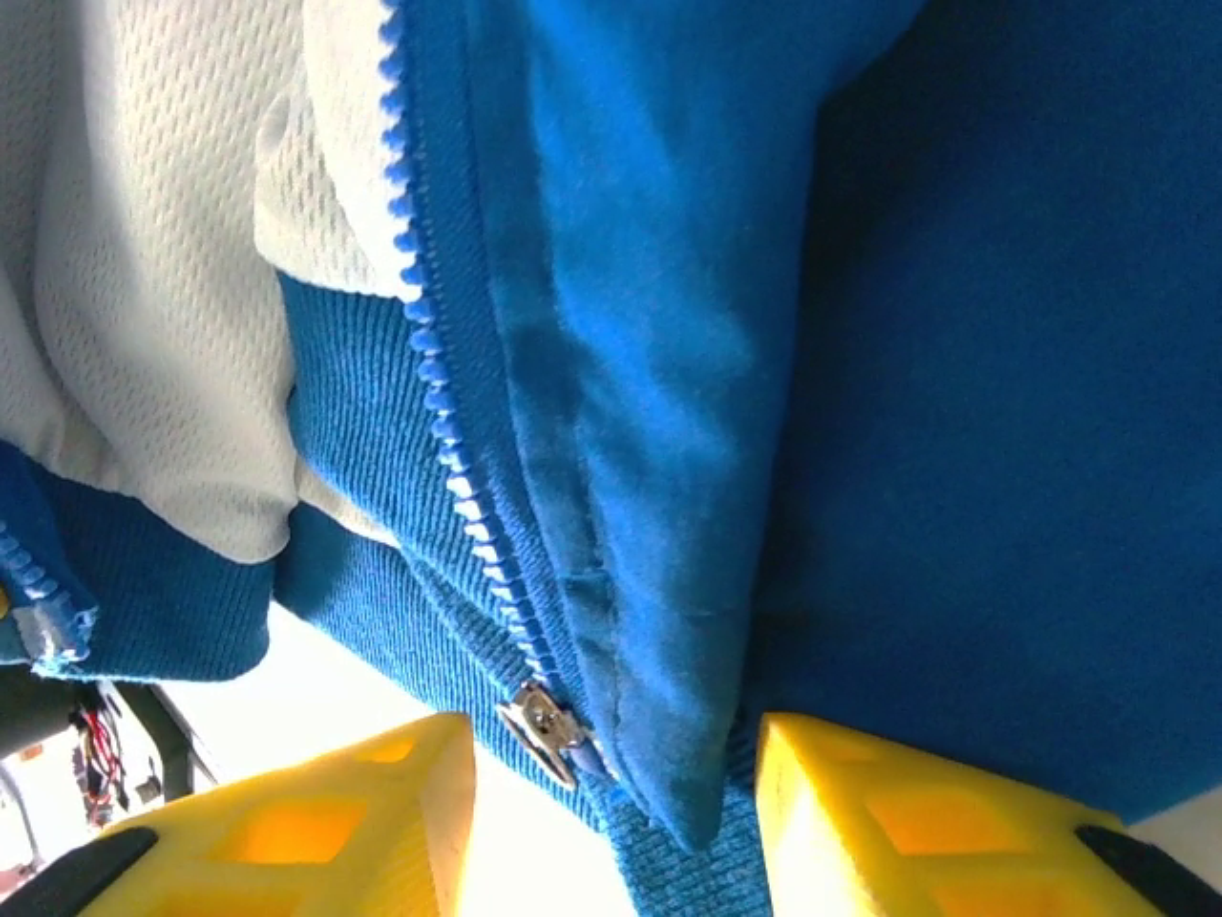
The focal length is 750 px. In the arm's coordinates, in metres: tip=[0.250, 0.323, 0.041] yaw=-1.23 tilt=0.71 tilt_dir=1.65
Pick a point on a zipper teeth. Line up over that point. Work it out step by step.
Zipper teeth: pixel (537, 650)
Spot straight below the gripper: (635, 735)
Gap right in the picture ≈ -0.018 m
Gap up in the picture ≈ 0.007 m
Picture right, in the arm's axes = (cos(yaw), sin(yaw)) = (cos(-1.23), sin(-1.23)) = (0.334, -0.942)
Picture up, in the arm's axes = (-sin(yaw), cos(yaw)) = (0.942, 0.334)
Move = gap right * picture right + gap up * picture up = -0.018 * (0.334, -0.942) + 0.007 * (0.942, 0.334) = (0.001, 0.019) m
Goal = tip + move = (0.250, 0.323) + (0.001, 0.019) = (0.251, 0.342) m
Length of the move = sqrt(0.001^2 + 0.019^2) = 0.019 m
Lined up already (within 0.02 m)? 0.019 < 0.02, so yes
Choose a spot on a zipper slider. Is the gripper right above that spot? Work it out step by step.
Zipper slider: pixel (541, 725)
Spot straight below the gripper: (635, 735)
Gap right in the picture ≈ -0.019 m
Gap up in the picture ≈ -0.007 m
Picture right, in the arm's axes = (cos(yaw), sin(yaw)) = (cos(-1.23), sin(-1.23)) = (0.334, -0.942)
Picture up, in the arm's axes = (-sin(yaw), cos(yaw)) = (0.942, 0.334)
Move = gap right * picture right + gap up * picture up = -0.019 * (0.334, -0.942) + (-0.007) * (0.942, 0.334) = (-0.013, 0.016) m
Goal = tip + move = (0.250, 0.323) + (-0.013, 0.016) = (0.237, 0.339) m
Length of the move = sqrt((-0.013)^2 + 0.016^2) = 0.021 m
Lined up (within 0.02 m)? 0.021 >= 0.02, so no
